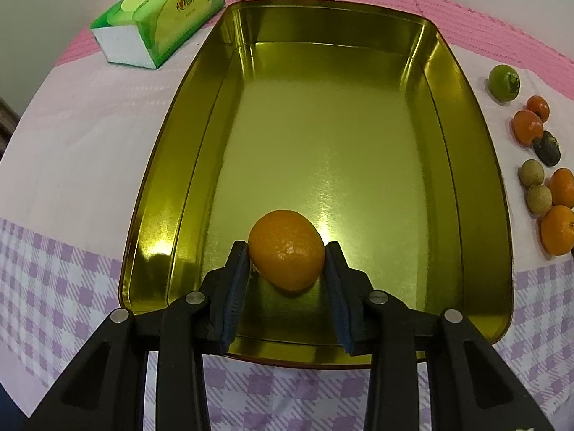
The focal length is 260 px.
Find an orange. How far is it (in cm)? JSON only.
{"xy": [287, 250], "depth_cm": 10.3}
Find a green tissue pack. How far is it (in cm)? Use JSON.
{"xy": [142, 30], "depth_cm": 17.7}
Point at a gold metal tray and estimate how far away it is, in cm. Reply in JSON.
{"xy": [340, 113], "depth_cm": 18.1}
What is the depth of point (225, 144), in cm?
17.2
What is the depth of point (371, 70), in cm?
20.1
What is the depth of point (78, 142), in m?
0.186
